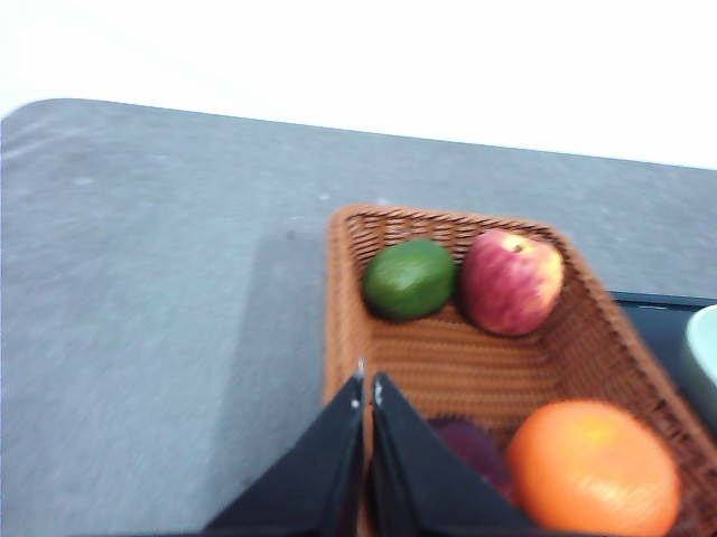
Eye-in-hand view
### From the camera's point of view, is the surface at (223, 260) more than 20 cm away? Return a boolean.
true

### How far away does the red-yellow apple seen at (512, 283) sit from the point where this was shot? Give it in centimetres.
34.6

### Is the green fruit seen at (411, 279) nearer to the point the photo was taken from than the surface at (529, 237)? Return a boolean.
true

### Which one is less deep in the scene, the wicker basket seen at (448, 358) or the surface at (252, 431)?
surface at (252, 431)

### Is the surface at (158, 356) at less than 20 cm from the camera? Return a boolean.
false

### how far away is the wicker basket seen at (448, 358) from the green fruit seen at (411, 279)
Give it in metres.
0.063

